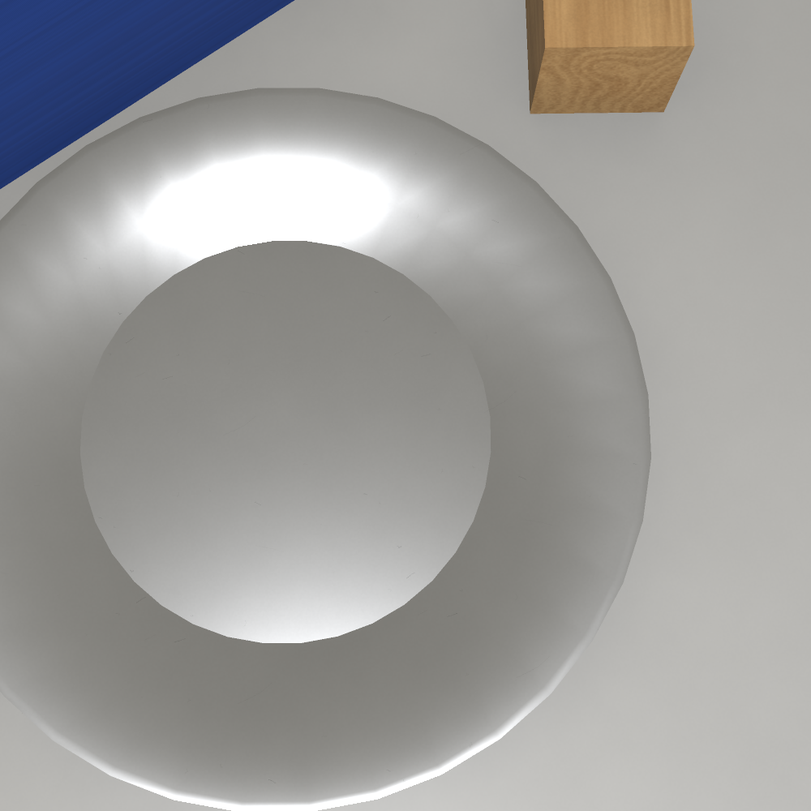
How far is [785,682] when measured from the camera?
0.39 metres

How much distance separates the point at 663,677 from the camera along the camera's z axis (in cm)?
39.2

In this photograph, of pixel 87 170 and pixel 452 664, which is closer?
pixel 452 664

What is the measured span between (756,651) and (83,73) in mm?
280

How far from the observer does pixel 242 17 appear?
429 mm

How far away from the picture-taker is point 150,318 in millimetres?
412

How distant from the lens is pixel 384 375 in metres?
0.41

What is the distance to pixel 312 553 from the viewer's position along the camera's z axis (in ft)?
1.30

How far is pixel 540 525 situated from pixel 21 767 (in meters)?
0.18

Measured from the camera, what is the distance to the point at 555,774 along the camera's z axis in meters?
0.39

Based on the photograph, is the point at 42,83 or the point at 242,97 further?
the point at 242,97

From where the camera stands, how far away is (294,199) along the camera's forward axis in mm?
416

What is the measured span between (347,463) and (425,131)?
0.368 ft

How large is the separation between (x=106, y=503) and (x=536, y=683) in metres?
0.15

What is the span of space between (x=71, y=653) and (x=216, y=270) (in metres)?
0.13

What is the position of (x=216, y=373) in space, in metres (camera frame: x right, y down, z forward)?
(-0.061, -0.010, 0.408)

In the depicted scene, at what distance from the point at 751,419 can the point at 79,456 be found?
0.22 metres

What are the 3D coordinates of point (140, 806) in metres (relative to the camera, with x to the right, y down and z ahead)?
(-0.081, 0.122, 0.382)

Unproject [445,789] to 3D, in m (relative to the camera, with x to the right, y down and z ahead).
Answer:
(0.012, 0.117, 0.384)

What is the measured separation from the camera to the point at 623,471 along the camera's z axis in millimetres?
390
